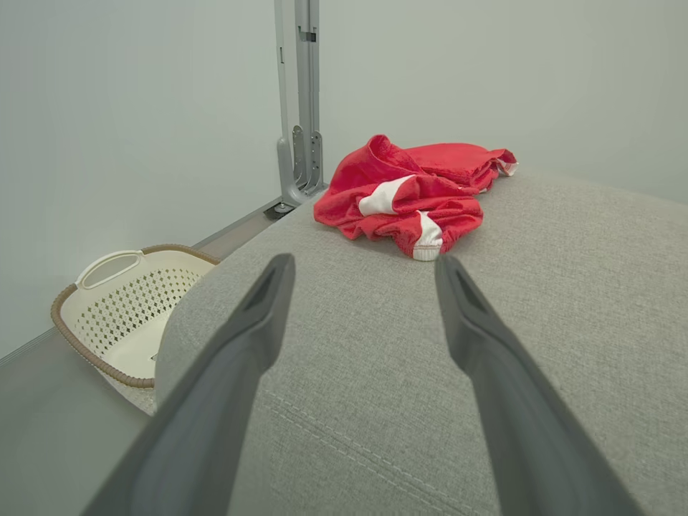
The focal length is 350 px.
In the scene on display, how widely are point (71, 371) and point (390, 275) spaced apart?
626 mm

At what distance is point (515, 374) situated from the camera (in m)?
0.07

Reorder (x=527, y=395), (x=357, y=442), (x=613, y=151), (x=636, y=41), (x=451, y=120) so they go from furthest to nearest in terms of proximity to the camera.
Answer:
(x=451, y=120) > (x=613, y=151) > (x=636, y=41) > (x=357, y=442) > (x=527, y=395)

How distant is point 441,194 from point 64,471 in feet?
2.02

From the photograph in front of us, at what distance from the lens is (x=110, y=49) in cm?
53.2

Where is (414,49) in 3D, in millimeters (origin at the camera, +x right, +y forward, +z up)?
(165, 785, 486)

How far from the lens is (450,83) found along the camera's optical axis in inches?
30.91

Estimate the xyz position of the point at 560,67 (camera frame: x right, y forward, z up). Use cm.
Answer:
(43.7, 66.7, 38.6)

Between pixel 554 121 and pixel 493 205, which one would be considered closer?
pixel 493 205

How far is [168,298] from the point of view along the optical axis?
74.7 centimetres

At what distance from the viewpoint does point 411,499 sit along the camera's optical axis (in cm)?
19.2

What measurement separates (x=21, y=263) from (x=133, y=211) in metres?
0.19

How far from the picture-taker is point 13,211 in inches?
19.89

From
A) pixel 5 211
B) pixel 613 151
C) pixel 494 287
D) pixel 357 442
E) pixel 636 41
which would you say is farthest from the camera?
pixel 613 151

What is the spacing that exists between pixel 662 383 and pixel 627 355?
0.02m

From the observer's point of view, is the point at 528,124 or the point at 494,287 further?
the point at 528,124

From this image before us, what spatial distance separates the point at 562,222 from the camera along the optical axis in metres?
0.36

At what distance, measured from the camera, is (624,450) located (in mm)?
189

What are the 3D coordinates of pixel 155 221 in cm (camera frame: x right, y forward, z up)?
(-38.2, 71.1, 7.4)

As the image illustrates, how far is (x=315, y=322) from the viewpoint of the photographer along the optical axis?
0.27 meters

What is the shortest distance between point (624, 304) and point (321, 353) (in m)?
0.24

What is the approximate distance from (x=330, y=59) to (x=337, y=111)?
13.2 centimetres

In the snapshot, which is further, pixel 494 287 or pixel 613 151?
pixel 613 151
